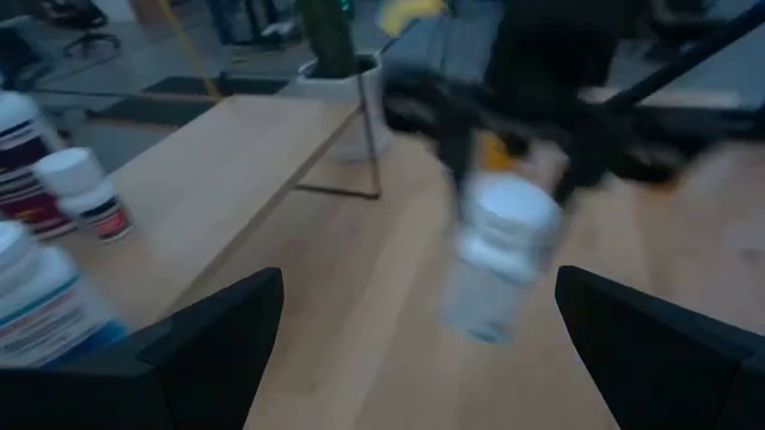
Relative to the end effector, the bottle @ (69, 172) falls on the left.
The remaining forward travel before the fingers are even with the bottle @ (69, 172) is 15.8 centimeters.
